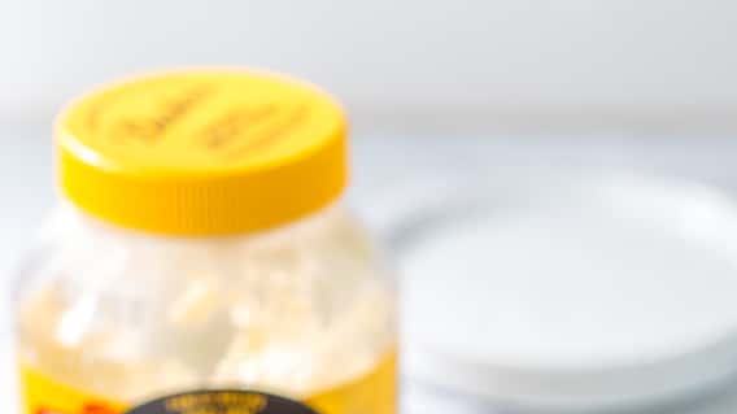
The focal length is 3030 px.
(1) What is the true length of the yellow plastic lid seen at column 203, row 152, not its size in pixels? No need to be exact.
Solution: 7 cm
(2) Need depth of the yellow plastic lid seen at column 203, row 152 from the camera. No need to be exact.
Solution: 79 cm
